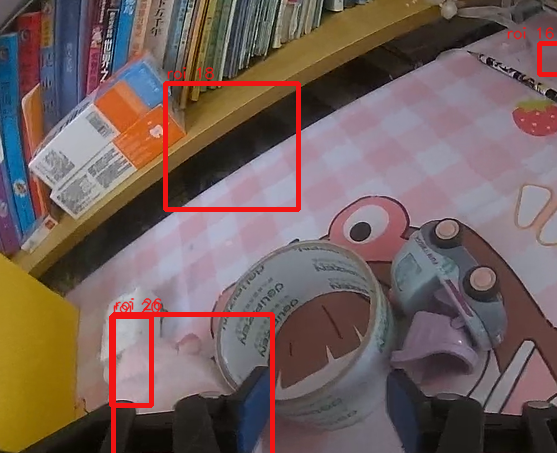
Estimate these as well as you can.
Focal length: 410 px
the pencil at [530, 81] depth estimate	25.0 cm.
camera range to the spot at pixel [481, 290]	14.2 cm.
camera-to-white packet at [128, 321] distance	26.9 cm.
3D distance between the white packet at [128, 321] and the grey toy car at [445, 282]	20.9 cm.
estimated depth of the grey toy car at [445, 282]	15.6 cm.
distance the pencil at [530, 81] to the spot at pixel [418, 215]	14.3 cm.
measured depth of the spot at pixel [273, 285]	22.0 cm.
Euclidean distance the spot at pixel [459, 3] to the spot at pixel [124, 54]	30.2 cm.
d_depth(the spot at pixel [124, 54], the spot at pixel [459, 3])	5.5 cm.
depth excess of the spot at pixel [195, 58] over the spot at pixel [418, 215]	13.9 cm.
